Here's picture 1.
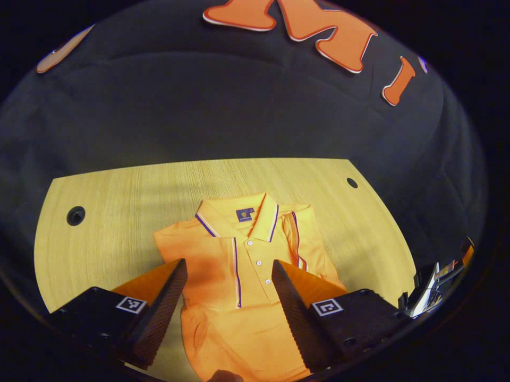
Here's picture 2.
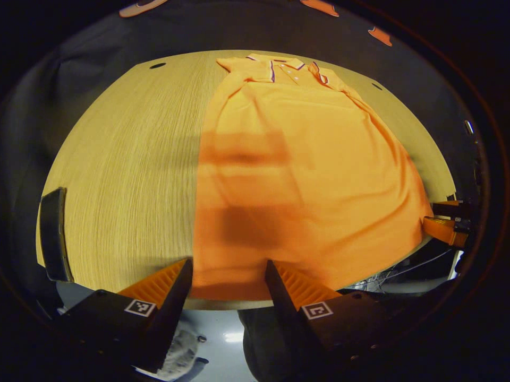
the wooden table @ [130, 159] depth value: 167 mm
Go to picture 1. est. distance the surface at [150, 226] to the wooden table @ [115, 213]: 90 mm
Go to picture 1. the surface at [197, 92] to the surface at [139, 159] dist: 247 mm
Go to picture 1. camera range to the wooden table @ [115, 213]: 250 mm
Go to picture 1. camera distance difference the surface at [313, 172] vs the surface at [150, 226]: 248 mm
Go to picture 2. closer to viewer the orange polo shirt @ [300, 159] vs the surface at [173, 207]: The surface at [173, 207]
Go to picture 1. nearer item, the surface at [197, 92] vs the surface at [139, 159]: The surface at [197, 92]
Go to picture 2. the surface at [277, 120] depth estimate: 210 mm
